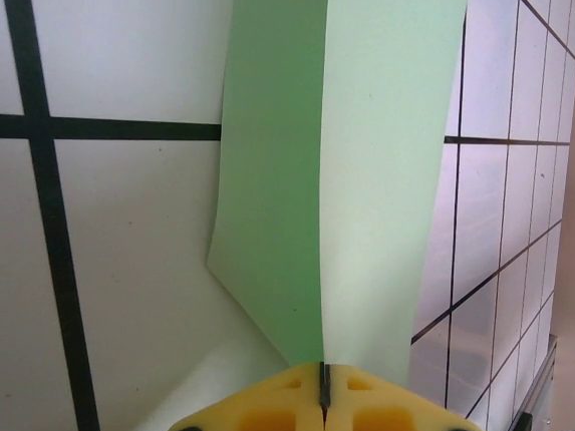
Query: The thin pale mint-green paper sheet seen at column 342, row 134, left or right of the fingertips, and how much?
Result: right 0.6 centimetres
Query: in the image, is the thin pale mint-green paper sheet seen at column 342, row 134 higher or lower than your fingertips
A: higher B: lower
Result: A
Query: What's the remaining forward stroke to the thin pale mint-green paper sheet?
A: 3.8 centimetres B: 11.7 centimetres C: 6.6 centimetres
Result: C
